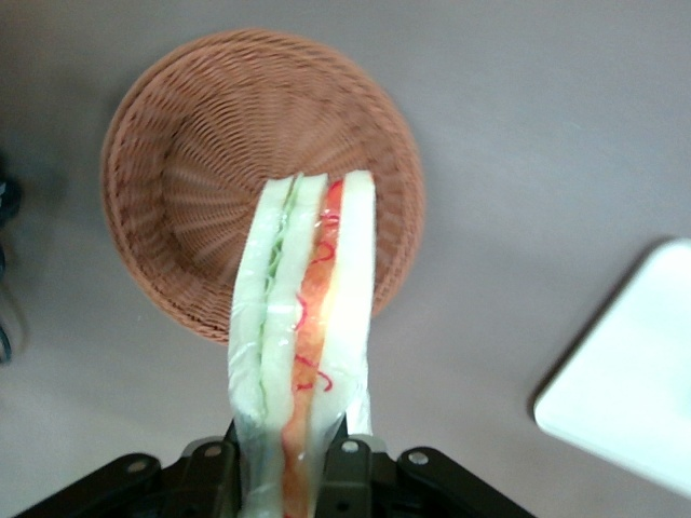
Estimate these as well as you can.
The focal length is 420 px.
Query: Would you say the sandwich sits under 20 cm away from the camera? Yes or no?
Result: Yes
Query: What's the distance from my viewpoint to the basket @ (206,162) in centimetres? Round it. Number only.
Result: 40
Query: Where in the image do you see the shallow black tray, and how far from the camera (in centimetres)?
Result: Not in frame
